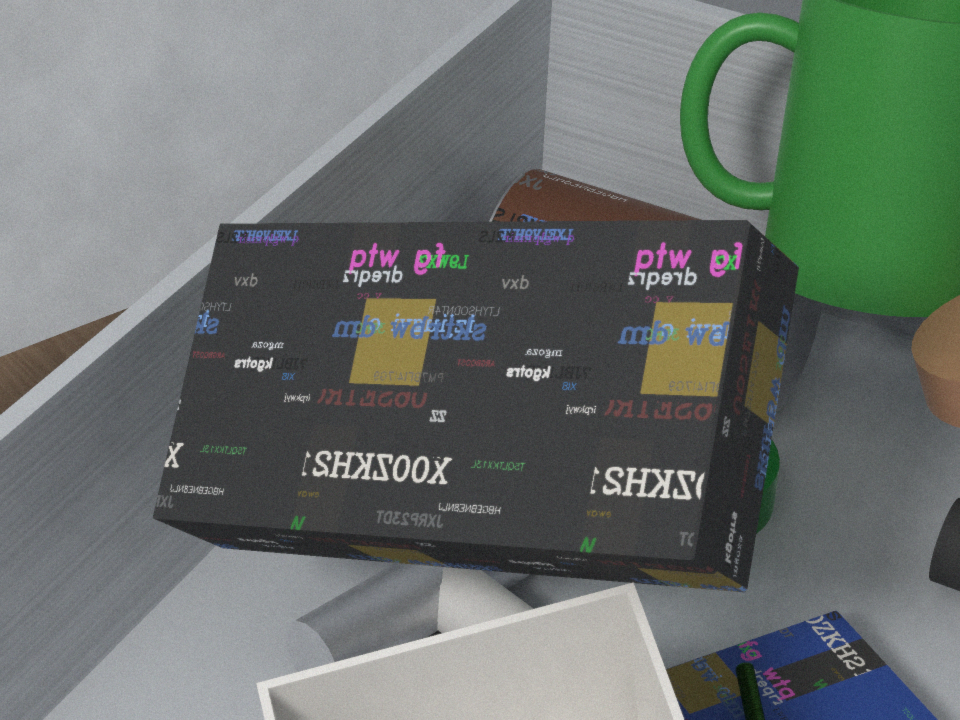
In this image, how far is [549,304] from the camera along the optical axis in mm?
639

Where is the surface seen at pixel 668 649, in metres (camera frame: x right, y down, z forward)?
(0.063, 0.097, 0.787)

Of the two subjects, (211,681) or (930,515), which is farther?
(930,515)

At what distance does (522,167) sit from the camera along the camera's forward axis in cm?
96.2

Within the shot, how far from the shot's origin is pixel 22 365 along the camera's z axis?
2.975 ft

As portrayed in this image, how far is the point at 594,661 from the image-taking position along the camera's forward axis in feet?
2.155

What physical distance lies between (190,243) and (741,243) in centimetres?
59.8

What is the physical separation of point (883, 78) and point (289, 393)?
240 millimetres

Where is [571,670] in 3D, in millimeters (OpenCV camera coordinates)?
(26, 87, 657)

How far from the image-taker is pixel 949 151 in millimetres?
790

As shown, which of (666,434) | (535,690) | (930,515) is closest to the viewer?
(666,434)

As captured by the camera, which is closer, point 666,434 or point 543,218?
point 666,434

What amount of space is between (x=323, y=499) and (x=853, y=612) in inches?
9.10

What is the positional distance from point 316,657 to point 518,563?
13.4 centimetres

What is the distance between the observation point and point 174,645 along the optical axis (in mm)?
780

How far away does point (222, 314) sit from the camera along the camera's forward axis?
697mm

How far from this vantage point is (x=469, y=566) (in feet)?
2.174
